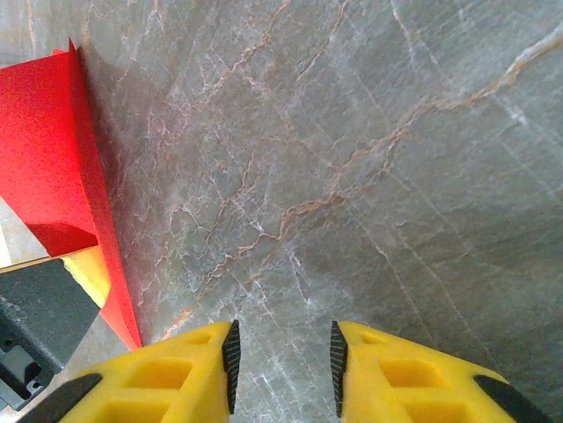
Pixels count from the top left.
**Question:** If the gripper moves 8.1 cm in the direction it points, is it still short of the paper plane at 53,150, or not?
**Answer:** yes

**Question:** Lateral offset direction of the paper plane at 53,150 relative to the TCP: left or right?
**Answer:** For the paper plane at 53,150, it's left.

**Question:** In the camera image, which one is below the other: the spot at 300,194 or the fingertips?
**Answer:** The fingertips appear below the spot at 300,194 in the camera image.

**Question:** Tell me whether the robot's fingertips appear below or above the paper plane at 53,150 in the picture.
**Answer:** In the picture, the robot's fingertips are below the paper plane at 53,150.

